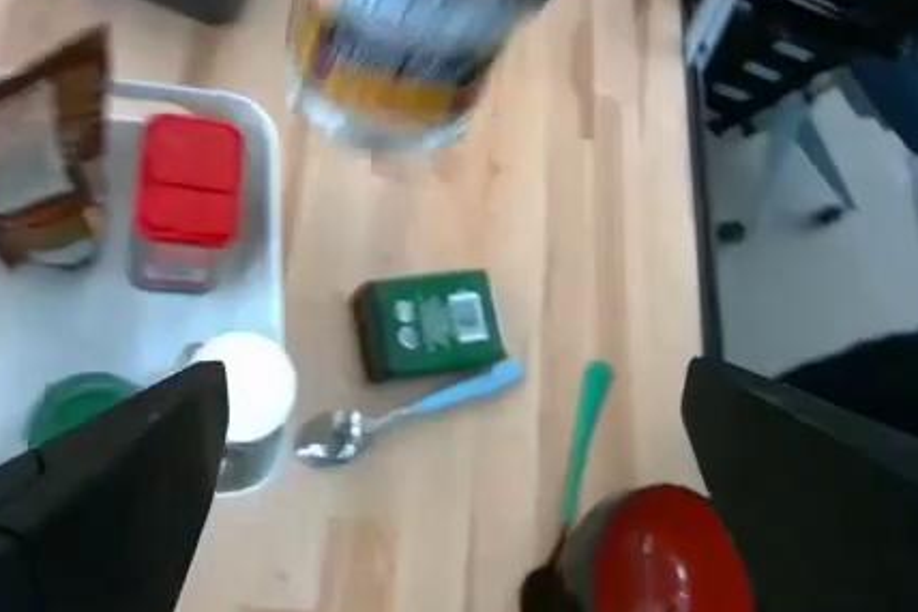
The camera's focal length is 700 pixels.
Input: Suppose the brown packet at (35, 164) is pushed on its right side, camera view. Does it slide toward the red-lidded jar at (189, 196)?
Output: no
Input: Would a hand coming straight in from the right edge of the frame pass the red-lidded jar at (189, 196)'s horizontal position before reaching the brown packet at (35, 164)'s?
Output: yes
